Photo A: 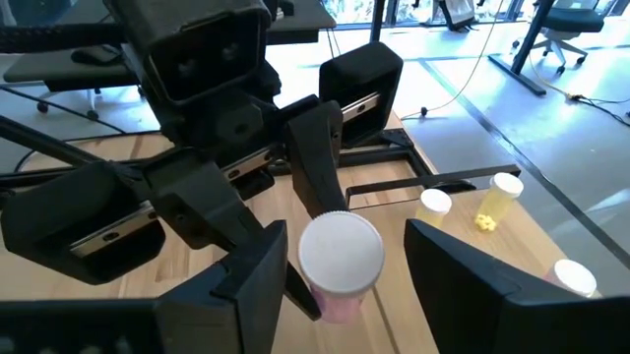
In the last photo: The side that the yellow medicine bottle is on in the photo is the right.
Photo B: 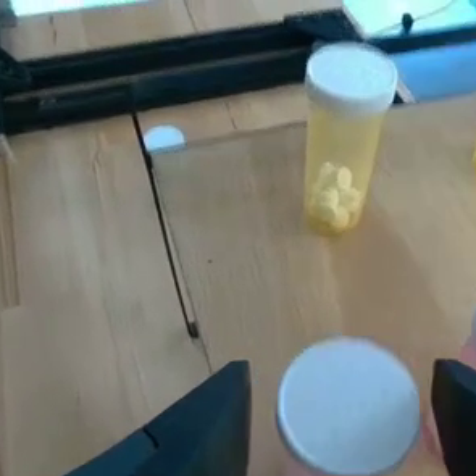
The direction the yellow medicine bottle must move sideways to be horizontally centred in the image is left.
